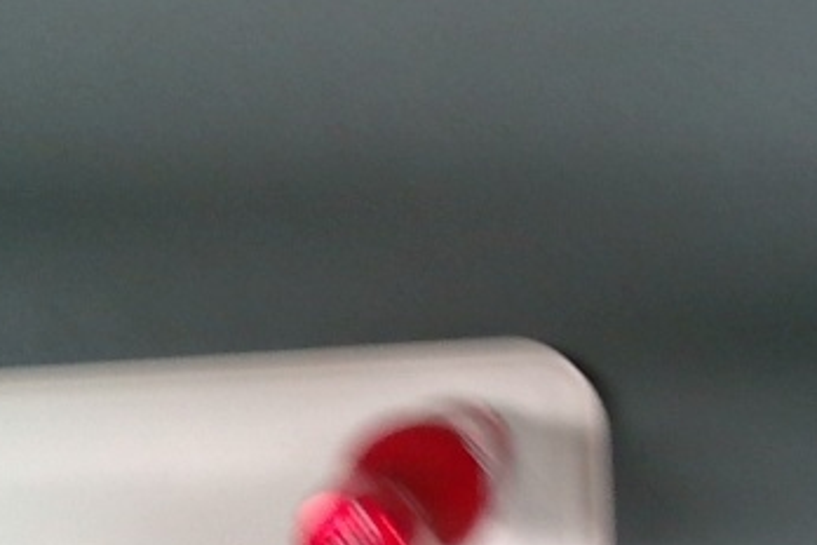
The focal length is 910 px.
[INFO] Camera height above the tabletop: 0.394 m
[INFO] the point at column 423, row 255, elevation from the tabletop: 0.000 m
